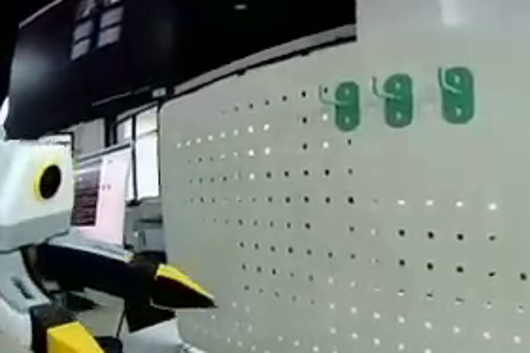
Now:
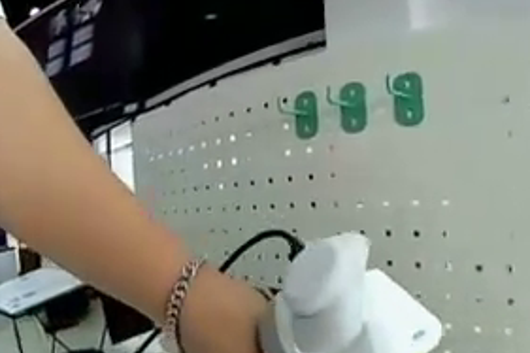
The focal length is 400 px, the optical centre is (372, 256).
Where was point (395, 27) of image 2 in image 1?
[431, 23]
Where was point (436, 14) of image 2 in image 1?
[464, 12]
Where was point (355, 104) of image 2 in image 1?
[401, 97]
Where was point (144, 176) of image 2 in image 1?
[169, 163]
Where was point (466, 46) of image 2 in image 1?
[520, 43]
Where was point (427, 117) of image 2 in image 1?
[477, 115]
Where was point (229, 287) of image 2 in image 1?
moved
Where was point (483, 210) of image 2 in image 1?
out of view
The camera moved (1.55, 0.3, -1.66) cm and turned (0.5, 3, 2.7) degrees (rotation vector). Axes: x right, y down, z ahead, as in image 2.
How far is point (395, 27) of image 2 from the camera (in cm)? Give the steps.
In image 1: (431, 23)
Lens distortion: too large to triangulate
Depth ≈ 257.6 cm
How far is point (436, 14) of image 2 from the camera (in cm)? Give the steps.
In image 1: (464, 12)
Lens distortion: too large to triangulate
Depth ≈ 258.0 cm
